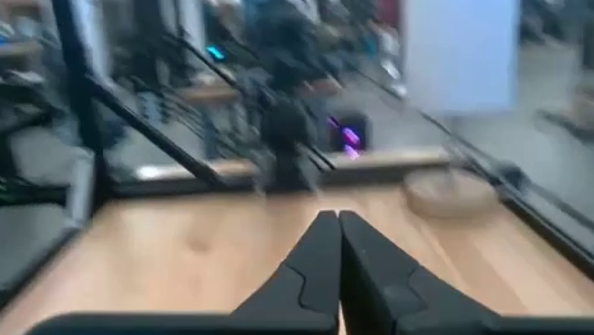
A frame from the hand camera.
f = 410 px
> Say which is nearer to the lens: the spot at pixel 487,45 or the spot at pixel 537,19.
the spot at pixel 487,45
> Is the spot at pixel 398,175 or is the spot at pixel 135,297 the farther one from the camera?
the spot at pixel 398,175
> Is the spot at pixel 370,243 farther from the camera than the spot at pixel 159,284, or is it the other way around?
the spot at pixel 159,284
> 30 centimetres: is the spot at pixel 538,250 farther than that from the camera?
yes
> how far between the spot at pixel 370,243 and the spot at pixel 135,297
48 centimetres
